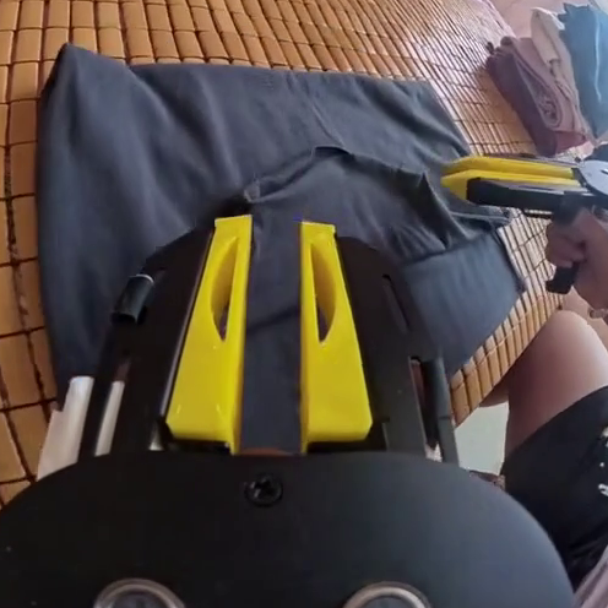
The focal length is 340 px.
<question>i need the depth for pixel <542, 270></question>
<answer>Depth: 54.8 cm.</answer>
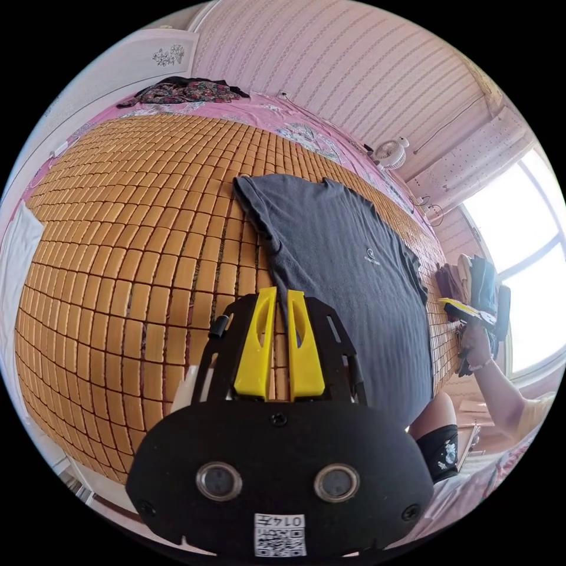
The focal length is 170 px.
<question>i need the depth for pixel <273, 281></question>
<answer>Depth: 25.0 cm.</answer>
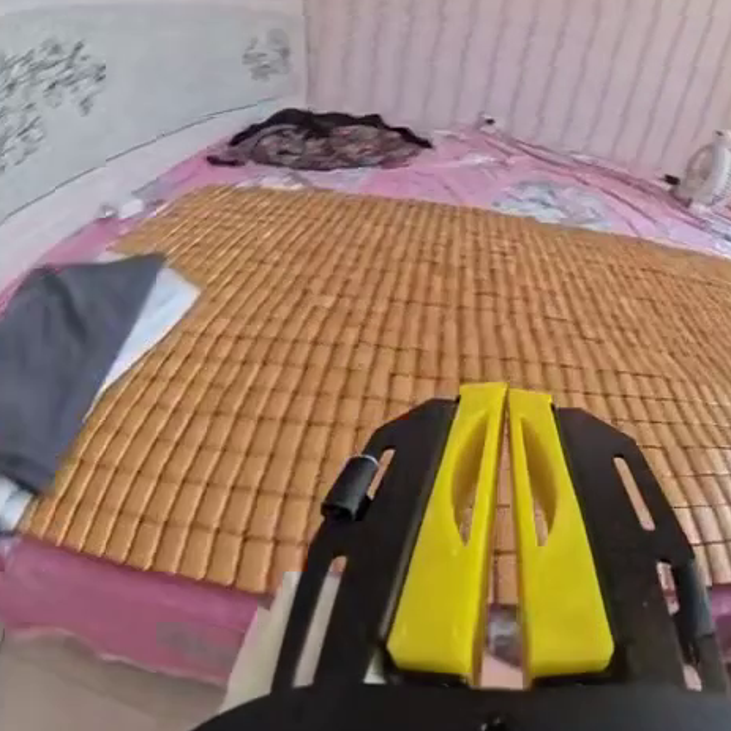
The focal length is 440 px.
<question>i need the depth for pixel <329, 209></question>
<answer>Depth: 104.8 cm.</answer>
